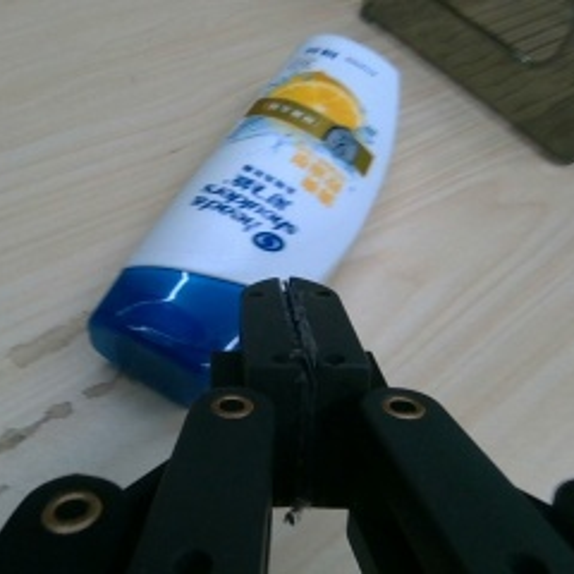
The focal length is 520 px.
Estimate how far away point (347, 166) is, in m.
0.182
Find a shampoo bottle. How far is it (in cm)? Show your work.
Location: (259, 216)
Opposite edges: (200, 171), (327, 276)
Apparent size = sqrt((327 - 200)**2 + (276 - 171)**2) = 165 px
Physical size ~ 5.5 cm
Depth = focal length * physical size / apparent size = 520 * 5.5 / 165 = 17.3 cm
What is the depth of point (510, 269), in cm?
20.7
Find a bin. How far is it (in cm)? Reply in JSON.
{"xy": [570, 72], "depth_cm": 22.1}
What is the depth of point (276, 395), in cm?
7.8
